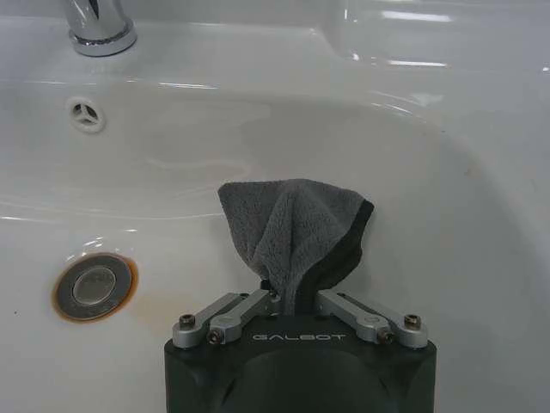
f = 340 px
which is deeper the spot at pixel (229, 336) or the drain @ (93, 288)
the drain @ (93, 288)
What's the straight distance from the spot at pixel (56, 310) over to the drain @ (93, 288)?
29 mm
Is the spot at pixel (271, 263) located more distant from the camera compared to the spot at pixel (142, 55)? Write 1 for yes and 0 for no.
0
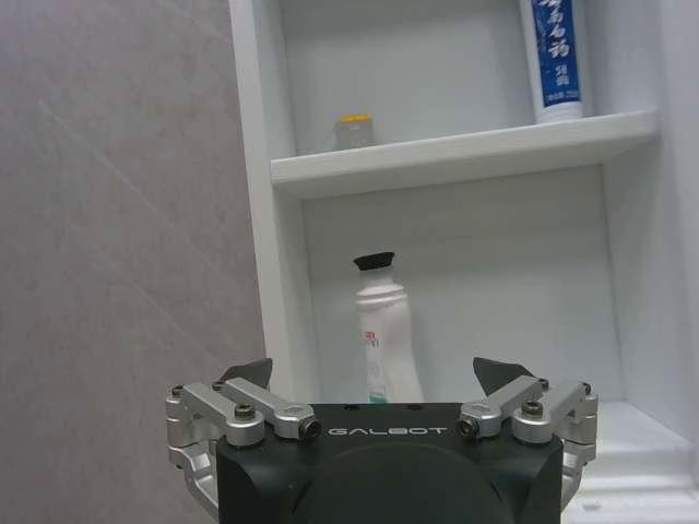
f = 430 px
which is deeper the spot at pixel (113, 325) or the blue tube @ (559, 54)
the spot at pixel (113, 325)
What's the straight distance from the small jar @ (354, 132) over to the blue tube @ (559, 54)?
174 mm
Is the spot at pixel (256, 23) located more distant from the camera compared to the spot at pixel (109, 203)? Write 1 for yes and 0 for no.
0
